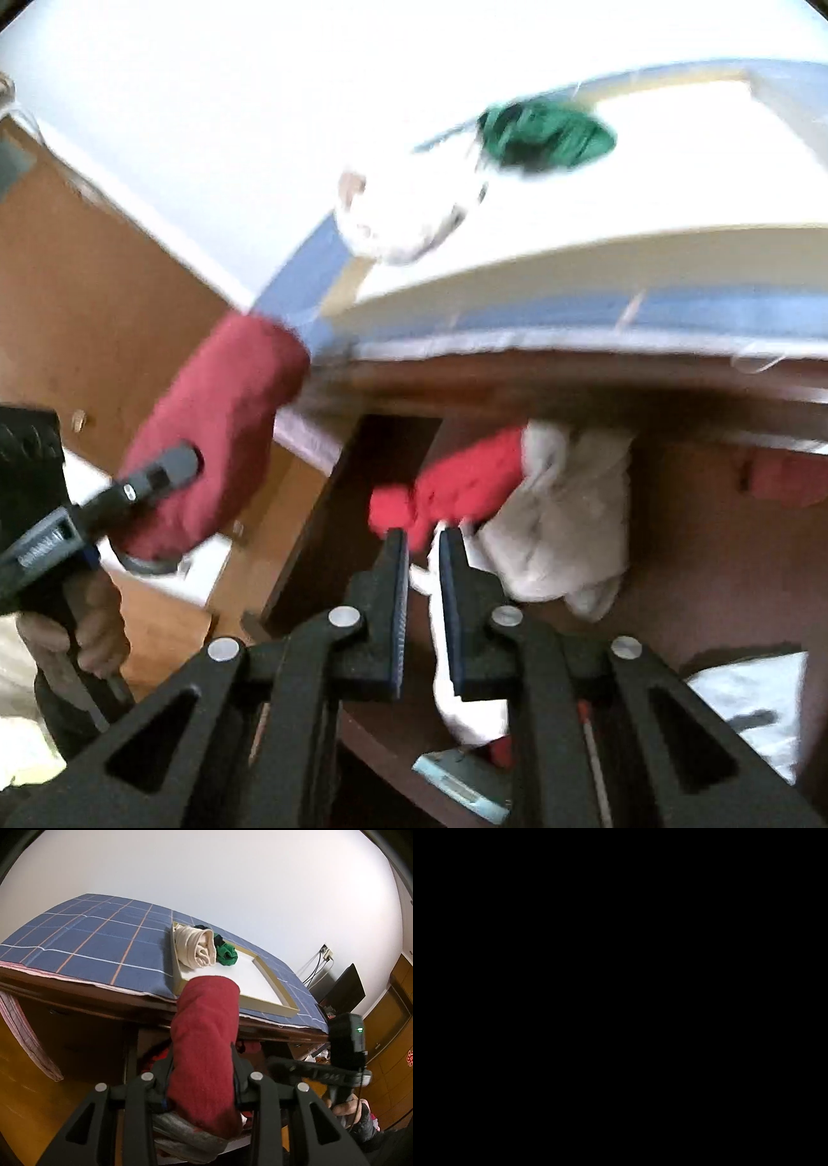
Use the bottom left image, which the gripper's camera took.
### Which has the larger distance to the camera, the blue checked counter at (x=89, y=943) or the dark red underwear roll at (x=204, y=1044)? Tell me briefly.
It would be the blue checked counter.

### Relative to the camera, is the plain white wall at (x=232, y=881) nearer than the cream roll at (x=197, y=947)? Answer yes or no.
no

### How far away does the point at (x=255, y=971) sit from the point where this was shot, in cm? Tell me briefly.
Close to 46.3 centimetres.

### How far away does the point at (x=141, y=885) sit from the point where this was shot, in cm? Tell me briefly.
The point at (x=141, y=885) sits about 48.0 centimetres away.

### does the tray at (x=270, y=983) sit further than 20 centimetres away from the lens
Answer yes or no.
yes

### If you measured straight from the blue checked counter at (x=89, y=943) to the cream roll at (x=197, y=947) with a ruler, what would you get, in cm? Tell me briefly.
It comes to 20.5 centimetres.

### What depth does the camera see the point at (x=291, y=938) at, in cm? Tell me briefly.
77.3 centimetres, roughly.

